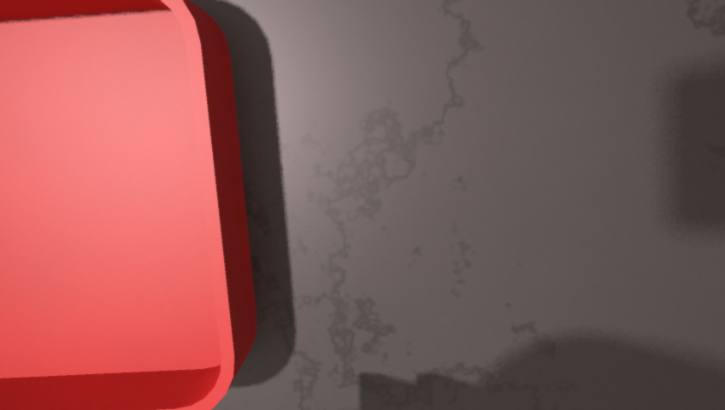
**Camera-to-tray @ (120, 208) range? A rough figure will do. Don't use digits.**
Seventeen centimetres.

**Estimate the distance that separates pixel (167, 276) and the tray @ (120, 208). A rough figure will do. Don't use digits.**
Three centimetres.

**If I'm looking through this camera, how far away is pixel (246, 48)? A rough figure will do. Don't use digits.**
Sixteen centimetres.

**In this photo, does pixel (439, 149) lie less than 10 centimetres from the point the shot was taken from?**
No.

**What's the distance from my viewpoint to pixel (105, 297)? A rough figure will do. Don't use digits.**
Seventeen centimetres.

**Distance from camera to pixel (89, 129): does it exceed 9.9 centimetres?**
Yes.

